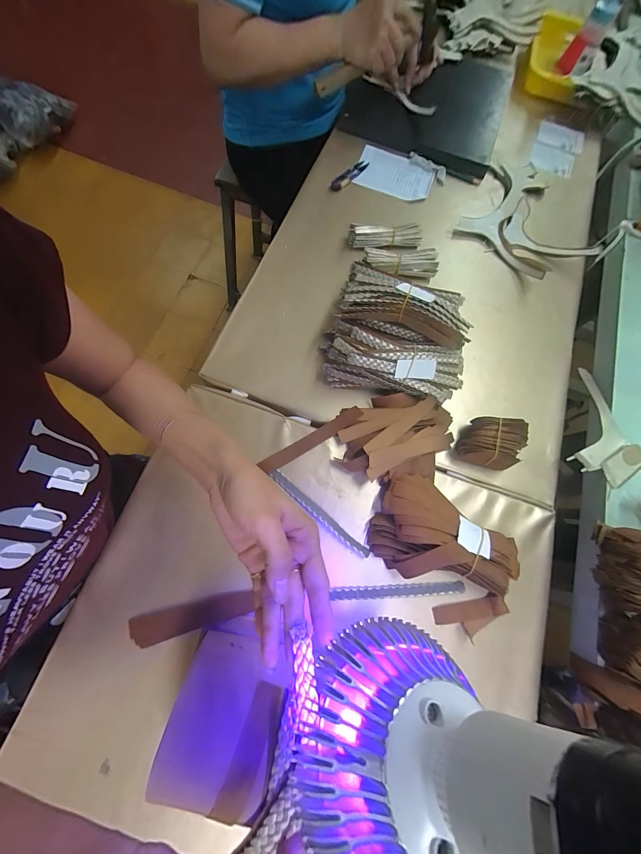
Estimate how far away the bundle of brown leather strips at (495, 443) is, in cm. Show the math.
Edges: (454, 443), (527, 443)
Actual size ≈ 9.8 cm
Size in pixels = 527 - 454 = 73 px
Focal length ≈ 310 px
Depth = focal length * actual size / size in pixels = 310 * 9.8 / 73 = 41.6 cm
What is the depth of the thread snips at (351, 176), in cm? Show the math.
Edges: (330, 190), (368, 161)
Actual size ≈ 8.5 cm
Size in pixels = sqrt((368 - 330)^2 + (190 - 161)^2) = 48 px
Depth = focal length * actual size / size in pixels = 310 * 8.5 / 48 = 54.9 cm
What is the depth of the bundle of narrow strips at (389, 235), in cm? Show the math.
Edges: (347, 236), (421, 236)
Actual size ≈ 12.4 cm
Size in pixels = 421 - 347 = 74 px
Depth = focal length * actual size / size in pixels = 310 * 12.4 / 74 = 51.9 cm
